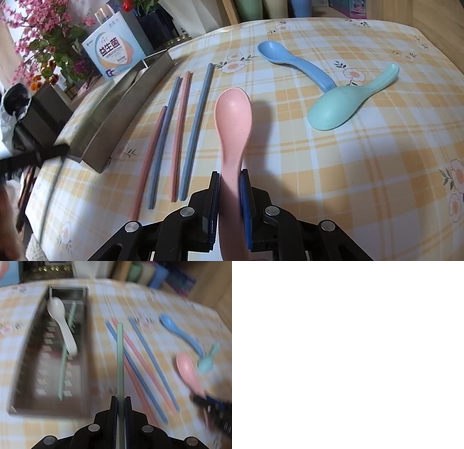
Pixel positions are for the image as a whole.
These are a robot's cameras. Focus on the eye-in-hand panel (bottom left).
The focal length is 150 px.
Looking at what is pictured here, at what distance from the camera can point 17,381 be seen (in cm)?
14.4

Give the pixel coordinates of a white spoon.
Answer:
(62, 321)

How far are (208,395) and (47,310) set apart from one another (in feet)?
1.202

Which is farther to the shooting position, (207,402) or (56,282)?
(56,282)

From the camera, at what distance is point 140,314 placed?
14.27 inches

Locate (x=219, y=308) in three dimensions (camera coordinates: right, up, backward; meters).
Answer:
(0.533, 0.252, -0.589)

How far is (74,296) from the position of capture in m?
0.315

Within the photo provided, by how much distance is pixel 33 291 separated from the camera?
1.074 feet

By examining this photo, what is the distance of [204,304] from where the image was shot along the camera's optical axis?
0.584m

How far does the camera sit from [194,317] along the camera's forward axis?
1.511ft

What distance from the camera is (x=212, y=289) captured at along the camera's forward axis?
51.0 centimetres

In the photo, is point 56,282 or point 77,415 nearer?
point 77,415

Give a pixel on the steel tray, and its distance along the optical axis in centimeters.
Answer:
(27, 357), 17.7 centimeters

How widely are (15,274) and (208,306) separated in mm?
855

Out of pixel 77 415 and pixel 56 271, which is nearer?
pixel 77 415

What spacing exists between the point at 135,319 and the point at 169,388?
0.603 ft

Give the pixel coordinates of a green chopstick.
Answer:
(120, 357)

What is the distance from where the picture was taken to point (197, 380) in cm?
26.8

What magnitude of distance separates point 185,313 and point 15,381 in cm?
51.4

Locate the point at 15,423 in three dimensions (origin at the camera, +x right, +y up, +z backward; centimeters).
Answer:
(-13.4, -8.8, -14.1)
